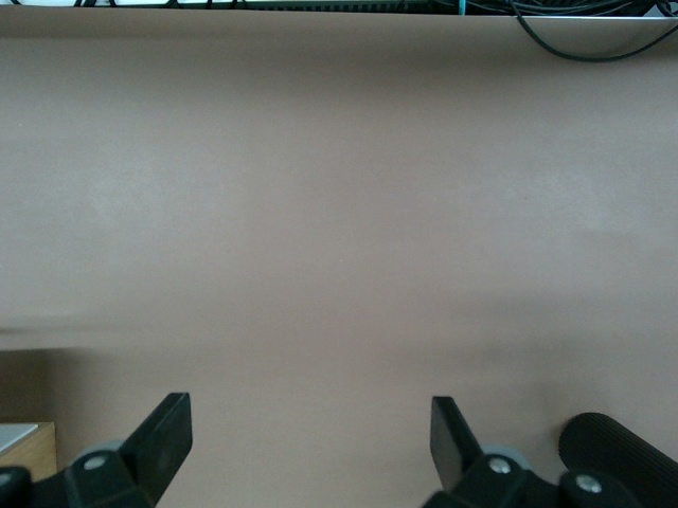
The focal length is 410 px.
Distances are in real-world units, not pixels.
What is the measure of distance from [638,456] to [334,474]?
0.374 meters

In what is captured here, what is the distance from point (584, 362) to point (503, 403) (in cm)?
12.9

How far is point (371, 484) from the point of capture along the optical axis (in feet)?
1.899

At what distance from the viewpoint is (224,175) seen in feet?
1.795

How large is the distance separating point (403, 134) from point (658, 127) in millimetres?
356

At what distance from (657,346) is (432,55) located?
1.700ft

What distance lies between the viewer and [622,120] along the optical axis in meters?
0.560

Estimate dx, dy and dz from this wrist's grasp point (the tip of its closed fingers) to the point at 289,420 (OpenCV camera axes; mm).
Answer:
(-62, 171, 406)

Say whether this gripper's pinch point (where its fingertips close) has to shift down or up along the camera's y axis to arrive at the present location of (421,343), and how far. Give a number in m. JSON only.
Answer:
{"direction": "down", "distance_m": 0.062}

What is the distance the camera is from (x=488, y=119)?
1.817 ft

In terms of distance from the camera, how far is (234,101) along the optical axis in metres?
0.542

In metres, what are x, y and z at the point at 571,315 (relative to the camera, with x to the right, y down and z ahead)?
(0.324, 0.085, 0.574)

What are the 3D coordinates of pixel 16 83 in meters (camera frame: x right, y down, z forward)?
(-0.425, -0.226, 0.531)

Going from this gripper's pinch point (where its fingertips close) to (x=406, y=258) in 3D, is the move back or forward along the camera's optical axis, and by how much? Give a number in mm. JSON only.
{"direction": "forward", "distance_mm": 398}

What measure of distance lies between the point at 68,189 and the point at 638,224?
30.79 inches

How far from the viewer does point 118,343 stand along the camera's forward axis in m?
0.556

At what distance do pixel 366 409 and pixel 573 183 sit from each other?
16.76 inches

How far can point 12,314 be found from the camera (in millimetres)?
548

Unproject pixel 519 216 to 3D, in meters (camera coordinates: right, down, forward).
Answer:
(0.245, -0.054, 0.563)

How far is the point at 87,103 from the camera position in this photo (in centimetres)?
53.6

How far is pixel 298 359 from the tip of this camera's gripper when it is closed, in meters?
0.413

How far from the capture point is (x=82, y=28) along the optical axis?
52.9 cm
